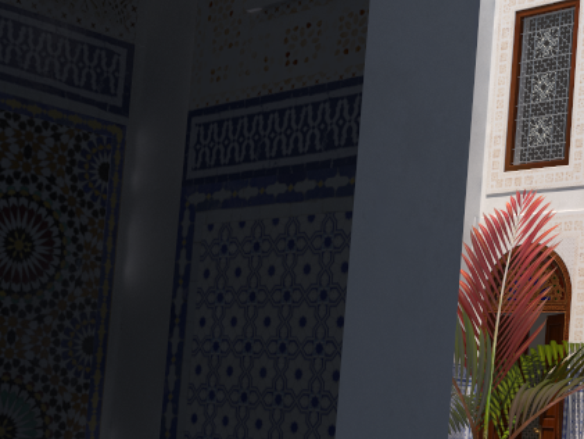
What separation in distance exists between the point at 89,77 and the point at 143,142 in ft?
0.35

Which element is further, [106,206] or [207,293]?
[106,206]

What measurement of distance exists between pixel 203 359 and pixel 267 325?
0.39 ft

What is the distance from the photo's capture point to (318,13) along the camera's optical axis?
4.60 feet

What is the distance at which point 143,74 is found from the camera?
1678 mm

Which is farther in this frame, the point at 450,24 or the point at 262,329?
the point at 262,329

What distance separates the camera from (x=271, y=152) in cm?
142

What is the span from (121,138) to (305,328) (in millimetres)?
461

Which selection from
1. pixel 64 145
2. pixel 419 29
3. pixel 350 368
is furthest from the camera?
pixel 64 145

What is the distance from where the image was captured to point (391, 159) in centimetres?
112

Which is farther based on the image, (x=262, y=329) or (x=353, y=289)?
(x=262, y=329)

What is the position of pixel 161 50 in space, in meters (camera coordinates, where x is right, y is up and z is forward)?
(-0.17, 0.22, 1.65)

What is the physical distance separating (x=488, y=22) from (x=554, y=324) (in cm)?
190

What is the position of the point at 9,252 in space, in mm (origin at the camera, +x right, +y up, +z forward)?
(-345, -43, 1536)

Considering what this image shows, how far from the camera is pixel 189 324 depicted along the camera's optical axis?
149cm

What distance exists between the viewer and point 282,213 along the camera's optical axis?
1.39 metres

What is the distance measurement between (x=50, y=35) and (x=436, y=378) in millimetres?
736

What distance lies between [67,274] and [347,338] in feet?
2.02

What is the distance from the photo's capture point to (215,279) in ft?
4.81

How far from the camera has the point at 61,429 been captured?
61.5 inches

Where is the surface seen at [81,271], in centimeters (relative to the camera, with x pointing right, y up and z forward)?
(-27, -7, 160)

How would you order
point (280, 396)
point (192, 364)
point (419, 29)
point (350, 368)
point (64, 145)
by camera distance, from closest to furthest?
point (350, 368) → point (419, 29) → point (280, 396) → point (192, 364) → point (64, 145)

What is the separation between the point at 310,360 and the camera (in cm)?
131
